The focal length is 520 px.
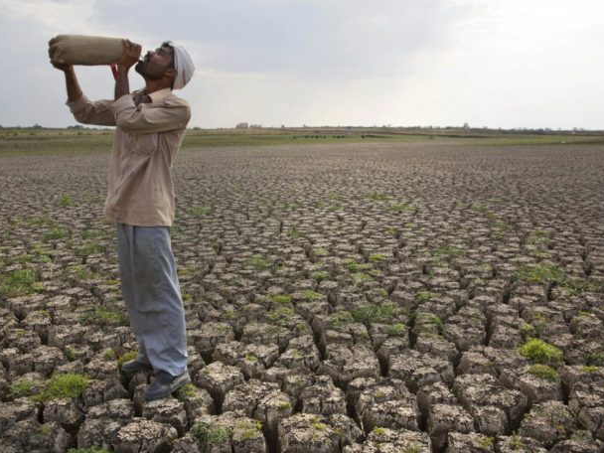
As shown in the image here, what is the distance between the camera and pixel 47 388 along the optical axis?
254 centimetres

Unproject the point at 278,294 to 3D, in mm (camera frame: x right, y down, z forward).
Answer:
(-181, 525, 4033)

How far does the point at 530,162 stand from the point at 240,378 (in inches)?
756

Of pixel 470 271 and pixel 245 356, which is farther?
pixel 470 271

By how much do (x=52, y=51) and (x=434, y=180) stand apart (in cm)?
1147

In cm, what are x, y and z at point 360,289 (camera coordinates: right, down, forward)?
(46, 50, 413)

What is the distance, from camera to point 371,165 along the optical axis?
18487mm

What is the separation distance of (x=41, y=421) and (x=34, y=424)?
10cm

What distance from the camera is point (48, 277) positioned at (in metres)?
4.51

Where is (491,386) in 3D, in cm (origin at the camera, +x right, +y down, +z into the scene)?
(93, 79, 257)

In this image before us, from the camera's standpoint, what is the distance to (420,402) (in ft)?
8.18

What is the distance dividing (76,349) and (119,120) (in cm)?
145

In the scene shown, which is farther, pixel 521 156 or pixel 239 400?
pixel 521 156

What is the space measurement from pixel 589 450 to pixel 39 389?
2.48 meters

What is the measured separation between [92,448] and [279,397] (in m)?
0.83

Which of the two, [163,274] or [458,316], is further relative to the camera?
[458,316]

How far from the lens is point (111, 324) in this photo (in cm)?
341

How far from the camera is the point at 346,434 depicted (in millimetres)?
2190

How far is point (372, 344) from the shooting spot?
3131 millimetres

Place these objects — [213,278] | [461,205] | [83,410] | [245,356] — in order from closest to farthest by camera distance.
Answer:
[83,410] → [245,356] → [213,278] → [461,205]

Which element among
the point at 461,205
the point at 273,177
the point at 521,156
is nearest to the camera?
the point at 461,205

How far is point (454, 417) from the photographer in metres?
2.31

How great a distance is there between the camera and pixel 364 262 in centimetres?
498
